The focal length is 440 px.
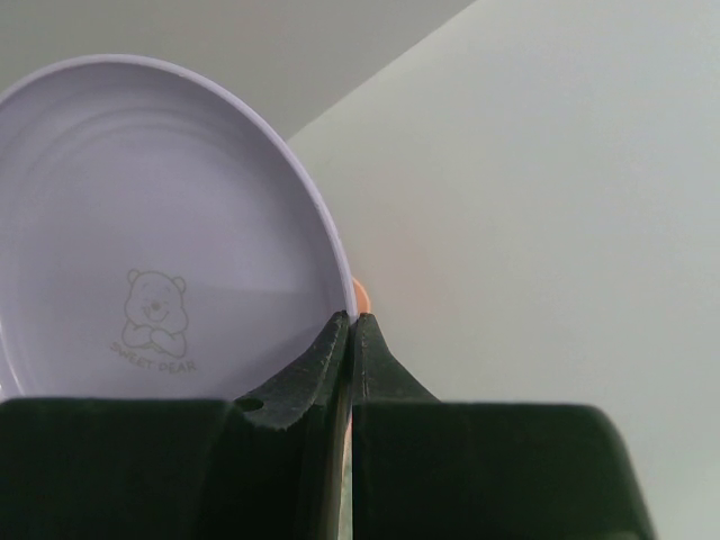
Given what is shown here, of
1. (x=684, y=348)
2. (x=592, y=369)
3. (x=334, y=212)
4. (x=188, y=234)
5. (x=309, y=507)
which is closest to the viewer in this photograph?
(x=309, y=507)

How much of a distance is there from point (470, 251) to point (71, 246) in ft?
1.416

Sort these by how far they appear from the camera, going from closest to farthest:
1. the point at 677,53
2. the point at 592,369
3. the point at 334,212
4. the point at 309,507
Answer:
the point at 309,507 < the point at 677,53 < the point at 592,369 < the point at 334,212

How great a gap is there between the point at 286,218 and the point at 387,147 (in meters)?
0.425

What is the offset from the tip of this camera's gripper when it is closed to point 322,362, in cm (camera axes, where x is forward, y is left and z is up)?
(-5.2, 0.5, -0.2)

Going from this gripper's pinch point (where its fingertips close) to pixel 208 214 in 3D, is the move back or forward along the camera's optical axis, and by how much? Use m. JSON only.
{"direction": "forward", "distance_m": 0.031}

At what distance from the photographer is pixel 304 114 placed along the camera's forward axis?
1.947ft

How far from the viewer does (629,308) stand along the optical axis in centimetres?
47.1

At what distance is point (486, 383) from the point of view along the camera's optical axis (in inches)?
21.92

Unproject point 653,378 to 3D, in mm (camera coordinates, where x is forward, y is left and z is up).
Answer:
(470, -306, -119)

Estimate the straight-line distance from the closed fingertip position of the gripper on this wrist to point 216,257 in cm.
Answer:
7.0

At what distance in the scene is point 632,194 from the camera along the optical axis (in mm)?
454

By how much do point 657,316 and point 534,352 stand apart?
0.437 feet

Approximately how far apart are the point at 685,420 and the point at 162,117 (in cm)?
55.3

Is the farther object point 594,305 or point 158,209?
point 594,305

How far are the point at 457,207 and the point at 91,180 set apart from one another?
1.384ft

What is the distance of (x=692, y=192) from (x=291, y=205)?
0.438m

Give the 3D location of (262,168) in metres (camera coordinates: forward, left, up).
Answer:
(0.170, 0.041, 0.038)

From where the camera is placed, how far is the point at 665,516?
486 millimetres

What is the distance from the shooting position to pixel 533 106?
1.588 ft

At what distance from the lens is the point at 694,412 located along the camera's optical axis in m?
0.457

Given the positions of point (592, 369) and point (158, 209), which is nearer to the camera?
point (158, 209)

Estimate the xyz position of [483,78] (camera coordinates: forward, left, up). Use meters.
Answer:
(0.503, -0.131, 0.217)

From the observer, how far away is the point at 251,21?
392 mm

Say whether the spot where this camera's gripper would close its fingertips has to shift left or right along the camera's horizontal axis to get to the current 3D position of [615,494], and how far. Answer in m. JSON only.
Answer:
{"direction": "right", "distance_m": 0.022}

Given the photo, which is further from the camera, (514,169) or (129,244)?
(514,169)

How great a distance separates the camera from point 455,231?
21.50 inches
